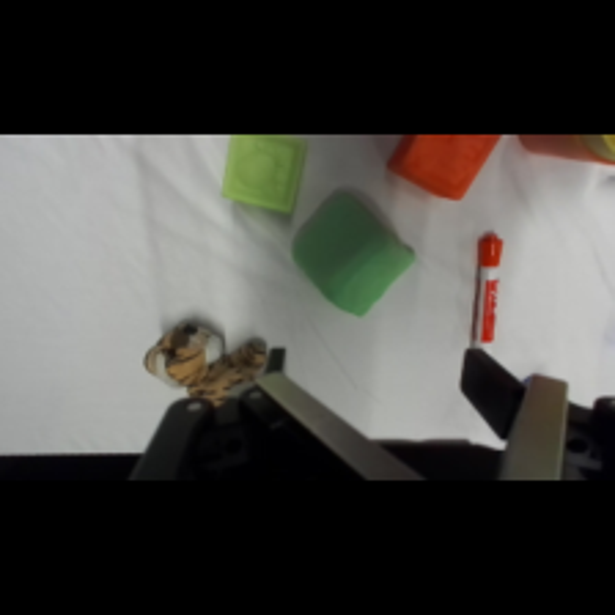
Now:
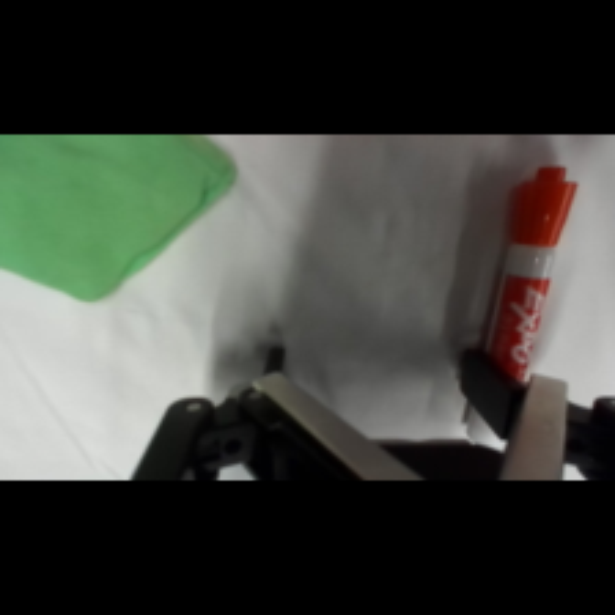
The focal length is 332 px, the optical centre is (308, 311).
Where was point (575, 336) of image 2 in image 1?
[565, 289]
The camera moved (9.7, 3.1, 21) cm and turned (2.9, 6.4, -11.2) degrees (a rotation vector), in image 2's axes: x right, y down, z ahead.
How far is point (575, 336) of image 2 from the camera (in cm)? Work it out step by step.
Match in image 1: (565, 289)
Lens distortion: small
Corrected for the turn = (565, 289) rotated by (-2.9, -6.4, 11.2) degrees = (509, 350)
Parallax in x = 509 - 575 = -66 px
Pixels from centre = 509 - 308 = 201 px
Depth = (focal length * move right - pixels from centre * move ahead) / parallax = (332 * 9.7 - 201 * 21) / (-66) = (3220.4 - 4221) / (-66) = -1000.6 / (-66) = 15.2 cm
